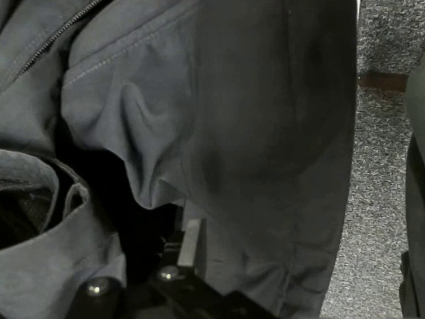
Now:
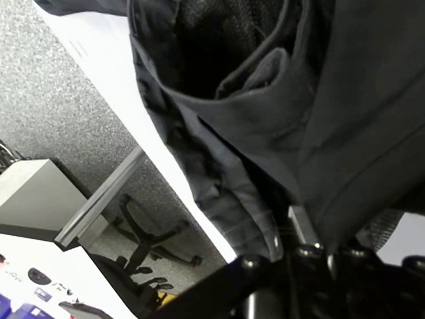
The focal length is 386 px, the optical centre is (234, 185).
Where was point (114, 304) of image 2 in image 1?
out of view
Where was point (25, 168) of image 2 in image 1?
out of view
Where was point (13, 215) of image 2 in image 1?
out of view
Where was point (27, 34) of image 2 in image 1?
out of view
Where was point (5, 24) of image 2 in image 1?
out of view
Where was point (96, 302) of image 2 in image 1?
out of view
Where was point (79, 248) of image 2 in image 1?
out of view
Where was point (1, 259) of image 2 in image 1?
out of view
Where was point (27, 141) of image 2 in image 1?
out of view
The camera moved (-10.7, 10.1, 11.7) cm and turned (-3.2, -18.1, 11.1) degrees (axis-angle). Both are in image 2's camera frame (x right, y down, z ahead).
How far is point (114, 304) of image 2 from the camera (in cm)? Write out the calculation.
Same point in image 1: out of view, so can't triangulate
Depth ≈ 107.5 cm
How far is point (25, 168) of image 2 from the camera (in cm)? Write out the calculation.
Same point in image 1: out of view, so can't triangulate
Depth ≈ 225.6 cm
